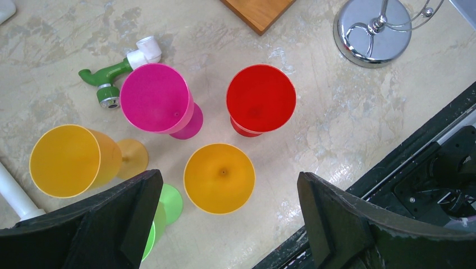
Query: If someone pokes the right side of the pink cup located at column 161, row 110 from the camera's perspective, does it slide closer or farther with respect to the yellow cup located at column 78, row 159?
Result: Closer.
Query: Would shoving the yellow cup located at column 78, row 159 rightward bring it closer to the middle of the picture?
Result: Yes.
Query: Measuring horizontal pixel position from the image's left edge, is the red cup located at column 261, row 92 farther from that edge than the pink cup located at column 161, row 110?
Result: Yes.
